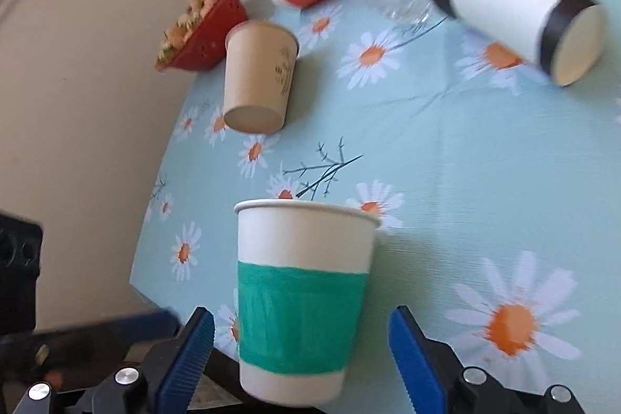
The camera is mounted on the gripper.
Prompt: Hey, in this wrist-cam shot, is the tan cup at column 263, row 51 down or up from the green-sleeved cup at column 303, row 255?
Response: up

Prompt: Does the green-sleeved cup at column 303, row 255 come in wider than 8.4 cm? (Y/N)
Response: N

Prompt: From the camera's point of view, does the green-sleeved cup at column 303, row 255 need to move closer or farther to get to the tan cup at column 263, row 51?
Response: farther

